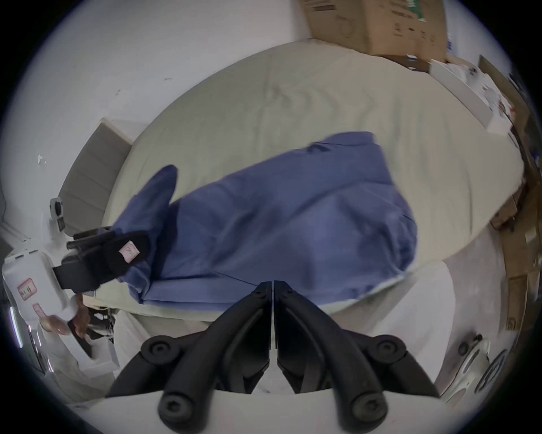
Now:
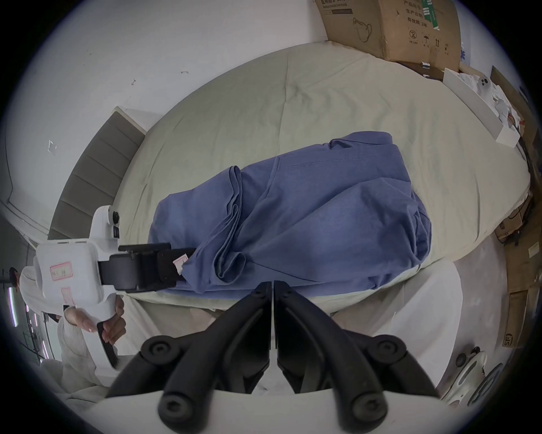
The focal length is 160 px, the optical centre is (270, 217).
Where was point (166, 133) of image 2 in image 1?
[151, 143]
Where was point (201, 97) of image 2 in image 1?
[185, 104]
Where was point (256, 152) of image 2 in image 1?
[235, 161]
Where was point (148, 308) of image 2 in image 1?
[142, 320]
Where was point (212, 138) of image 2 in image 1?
[194, 147]
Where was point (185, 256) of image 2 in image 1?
moved
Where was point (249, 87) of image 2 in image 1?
[230, 92]
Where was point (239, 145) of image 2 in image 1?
[219, 154]
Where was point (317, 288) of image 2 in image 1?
hidden
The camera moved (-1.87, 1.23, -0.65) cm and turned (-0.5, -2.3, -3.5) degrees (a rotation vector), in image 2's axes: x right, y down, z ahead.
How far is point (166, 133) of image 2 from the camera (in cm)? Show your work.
In image 1: (151, 143)
Lens distortion: too large to triangulate
Depth by eye ≈ 56.6 cm
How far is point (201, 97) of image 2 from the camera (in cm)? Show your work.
In image 1: (185, 104)
Lens distortion: too large to triangulate
Depth by eye ≈ 58.9 cm
